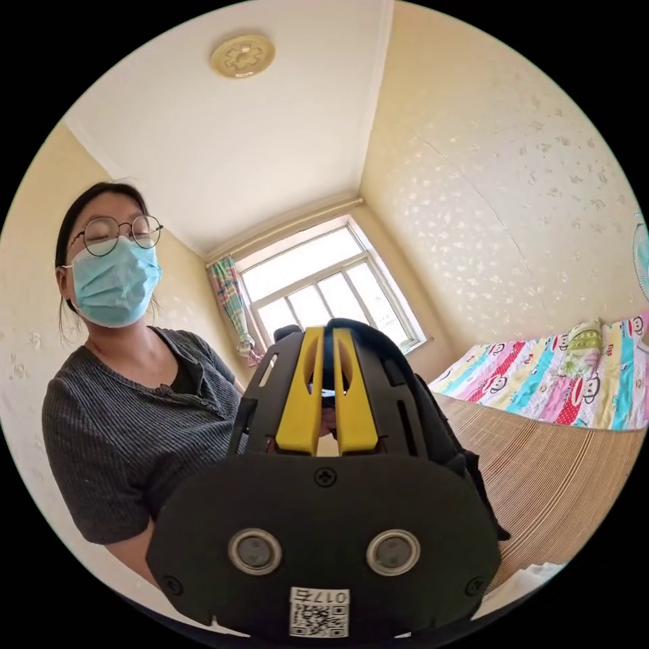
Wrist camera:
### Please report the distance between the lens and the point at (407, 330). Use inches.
The distance between the lens and the point at (407, 330) is 98.5 inches.

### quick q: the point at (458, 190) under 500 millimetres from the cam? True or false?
False.

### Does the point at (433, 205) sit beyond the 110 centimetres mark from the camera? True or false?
True.

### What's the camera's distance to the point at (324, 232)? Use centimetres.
The camera is separated from the point at (324, 232) by 271.4 centimetres.

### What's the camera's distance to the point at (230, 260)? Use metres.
From where the picture was taken, the point at (230, 260) is about 2.375 metres away.

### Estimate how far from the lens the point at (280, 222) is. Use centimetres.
The camera sees the point at (280, 222) at a depth of 243.8 centimetres.

